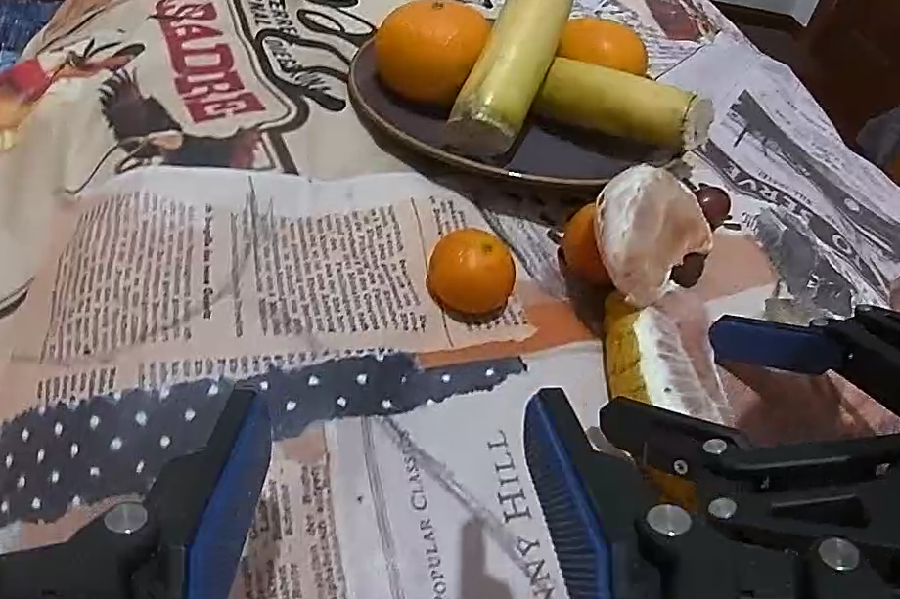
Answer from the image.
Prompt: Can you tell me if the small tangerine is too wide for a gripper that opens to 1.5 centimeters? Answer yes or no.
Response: yes

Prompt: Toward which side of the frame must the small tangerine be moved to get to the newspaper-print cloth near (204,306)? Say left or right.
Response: left

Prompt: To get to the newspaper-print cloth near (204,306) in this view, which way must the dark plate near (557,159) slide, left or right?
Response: left

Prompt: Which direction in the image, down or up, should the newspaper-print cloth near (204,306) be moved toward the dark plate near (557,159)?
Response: up

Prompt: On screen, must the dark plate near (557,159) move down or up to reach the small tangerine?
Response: down

